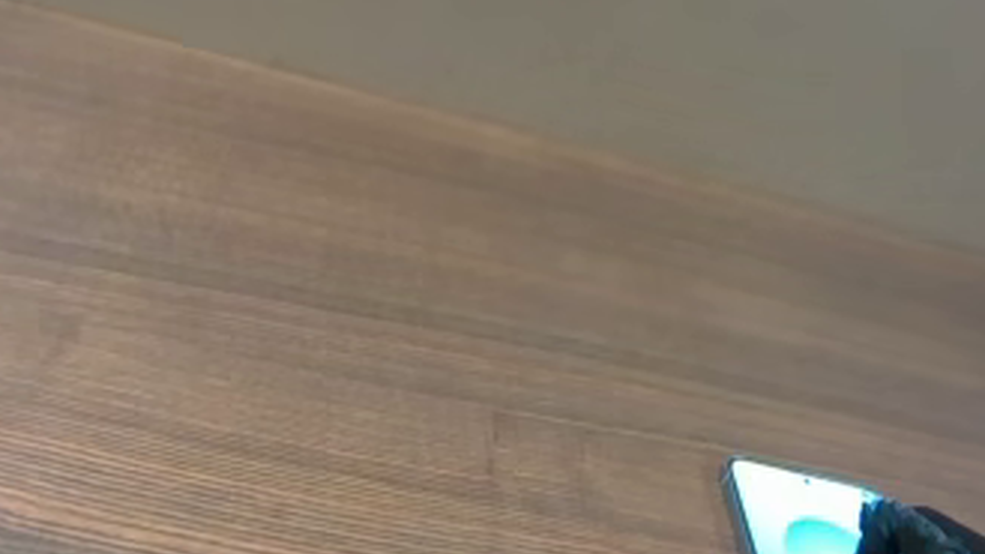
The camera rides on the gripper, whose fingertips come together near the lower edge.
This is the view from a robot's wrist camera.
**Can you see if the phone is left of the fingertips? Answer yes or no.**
No

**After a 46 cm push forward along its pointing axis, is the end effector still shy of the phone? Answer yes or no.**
No

